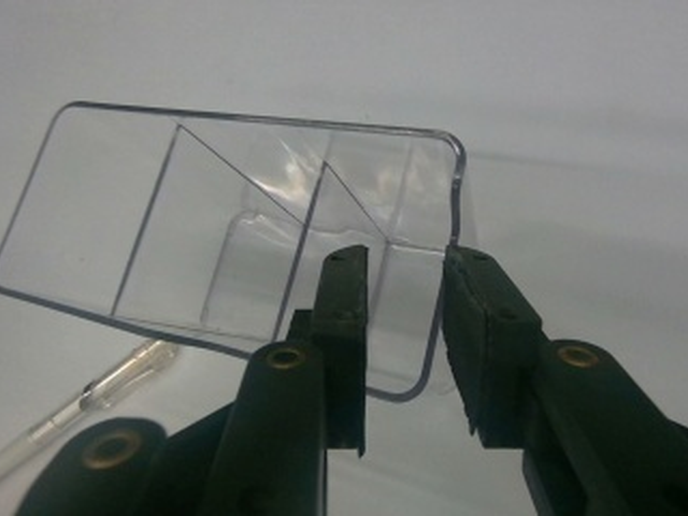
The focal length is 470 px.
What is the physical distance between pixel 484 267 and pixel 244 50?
0.773 ft

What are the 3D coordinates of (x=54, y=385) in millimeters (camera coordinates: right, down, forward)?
(-155, 69, 256)

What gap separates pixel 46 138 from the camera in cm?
31.2

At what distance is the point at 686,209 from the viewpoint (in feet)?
0.574

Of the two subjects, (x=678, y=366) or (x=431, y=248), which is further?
(x=431, y=248)

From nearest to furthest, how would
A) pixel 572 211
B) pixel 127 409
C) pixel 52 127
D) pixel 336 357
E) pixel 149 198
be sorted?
pixel 336 357
pixel 572 211
pixel 127 409
pixel 149 198
pixel 52 127

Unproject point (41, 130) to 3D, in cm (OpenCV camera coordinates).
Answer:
(-20.0, -8.5, 31.7)

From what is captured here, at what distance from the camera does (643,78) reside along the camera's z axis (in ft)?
0.633

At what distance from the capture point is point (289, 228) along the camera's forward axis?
0.232 metres

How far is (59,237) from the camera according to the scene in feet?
0.934

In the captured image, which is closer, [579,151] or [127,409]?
[579,151]

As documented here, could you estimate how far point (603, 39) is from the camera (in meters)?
0.204

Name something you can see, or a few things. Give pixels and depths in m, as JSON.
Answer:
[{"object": "organizer", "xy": [235, 241], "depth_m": 0.241}, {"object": "pen", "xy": [72, 411], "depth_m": 0.247}]

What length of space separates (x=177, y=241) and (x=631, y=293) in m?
0.216

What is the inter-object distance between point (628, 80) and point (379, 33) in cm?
12.3

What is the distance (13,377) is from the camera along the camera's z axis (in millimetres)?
268

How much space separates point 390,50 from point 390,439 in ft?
0.619

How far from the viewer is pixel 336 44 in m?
0.253
